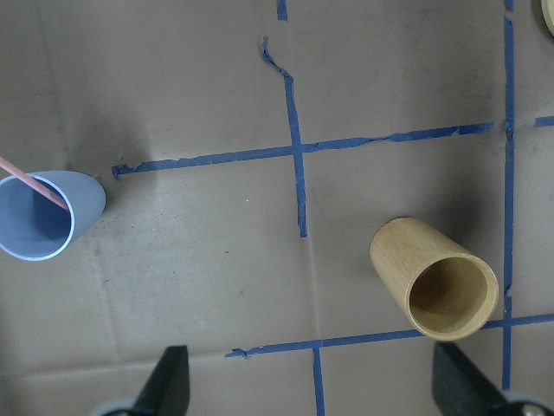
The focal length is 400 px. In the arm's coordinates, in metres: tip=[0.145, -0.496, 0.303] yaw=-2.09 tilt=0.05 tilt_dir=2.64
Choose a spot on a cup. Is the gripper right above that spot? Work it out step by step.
Cup: pixel (38, 217)
Spot straight below the gripper: (289, 220)
Offset right in the image ≈ -0.256 m
Offset up in the image ≈ 0.017 m
Image right, in the arm's axes = (cos(yaw), sin(yaw)) = (cos(-2.09), sin(-2.09)) = (-0.496, -0.868)
Image up, in the arm's axes = (-sin(yaw), cos(yaw)) = (0.868, -0.496)
Move = offset right × image right + offset up × image up = -0.256 × (-0.496, -0.868) + 0.017 × (0.868, -0.496) = (0.142, 0.214) m
Target = tip + move = (0.145, -0.496) + (0.142, 0.214) = (0.287, -0.282) m
Length of the move = √(0.142² + 0.214²) = 0.257 m
Lined up (within 0.02 m)? 0.257 ≥ 0.02, so no
